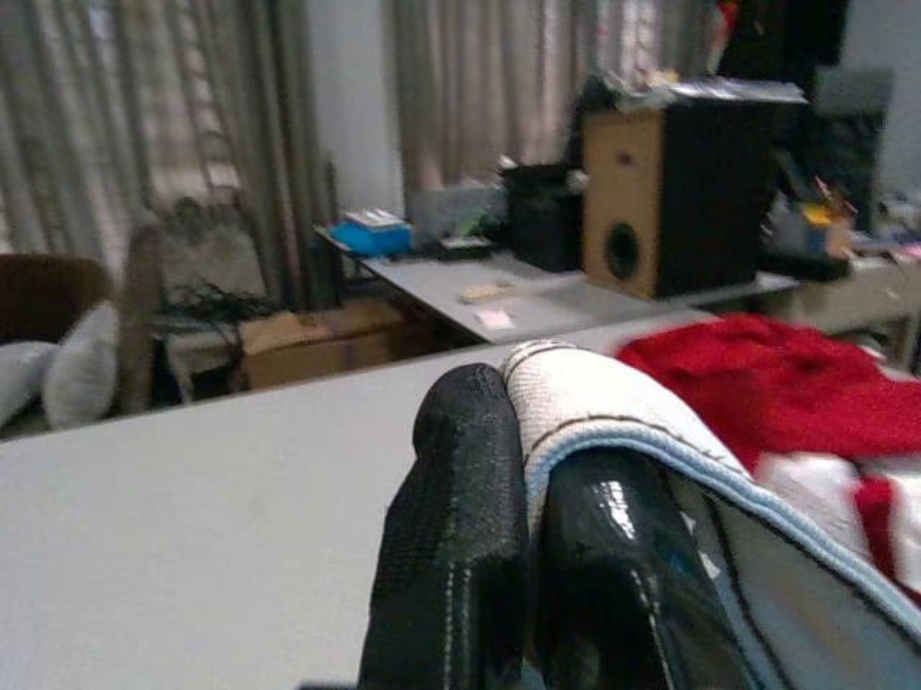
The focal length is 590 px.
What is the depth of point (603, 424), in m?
0.068
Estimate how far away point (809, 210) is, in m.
1.113
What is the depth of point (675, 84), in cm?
94.9
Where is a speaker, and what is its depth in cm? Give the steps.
Location: (690, 196)
Opposite edges: (679, 105), (679, 293)
Apparent size = 293 − 105 = 188 px
Physical size ≈ 29.0 cm
Distance = focal length × physical size ÷ apparent size = 590 × 29.0 ÷ 188 = 91.0 cm
